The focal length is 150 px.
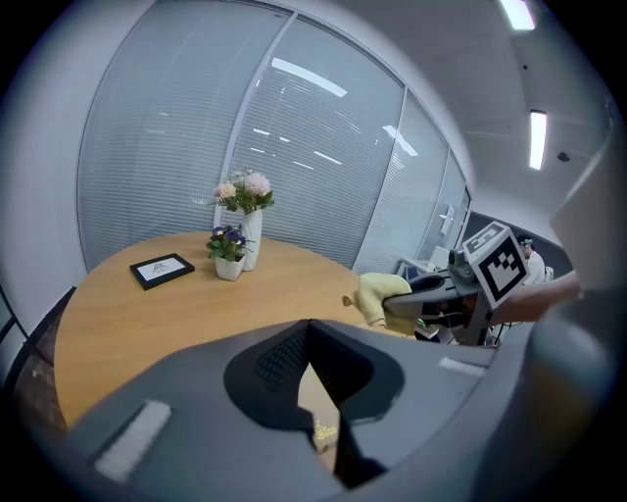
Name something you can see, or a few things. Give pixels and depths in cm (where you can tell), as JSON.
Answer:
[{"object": "book", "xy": [318, 429]}, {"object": "cloth", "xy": [379, 291], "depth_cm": 20.3}]

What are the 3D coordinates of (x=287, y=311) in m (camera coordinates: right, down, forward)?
(-0.058, 0.153, 0.343)

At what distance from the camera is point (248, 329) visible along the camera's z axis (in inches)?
10.02

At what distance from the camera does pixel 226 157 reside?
0.624m

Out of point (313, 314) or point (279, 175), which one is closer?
point (313, 314)

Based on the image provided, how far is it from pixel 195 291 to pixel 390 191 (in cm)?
141.2

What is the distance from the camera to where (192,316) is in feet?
0.755

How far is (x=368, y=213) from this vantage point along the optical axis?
113.7 centimetres

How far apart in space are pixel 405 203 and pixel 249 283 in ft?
4.943

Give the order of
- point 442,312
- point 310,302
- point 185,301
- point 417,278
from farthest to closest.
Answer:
1. point 310,302
2. point 185,301
3. point 417,278
4. point 442,312

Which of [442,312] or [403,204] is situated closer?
[442,312]

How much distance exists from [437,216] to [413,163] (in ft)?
3.227

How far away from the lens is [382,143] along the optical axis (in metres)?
0.949

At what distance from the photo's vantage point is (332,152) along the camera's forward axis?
33.20 inches

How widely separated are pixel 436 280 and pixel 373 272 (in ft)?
4.392

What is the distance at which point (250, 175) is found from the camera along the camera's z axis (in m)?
0.345

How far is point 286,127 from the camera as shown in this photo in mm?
689

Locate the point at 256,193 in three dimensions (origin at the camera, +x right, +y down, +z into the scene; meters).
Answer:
(-0.147, -0.147, 0.368)
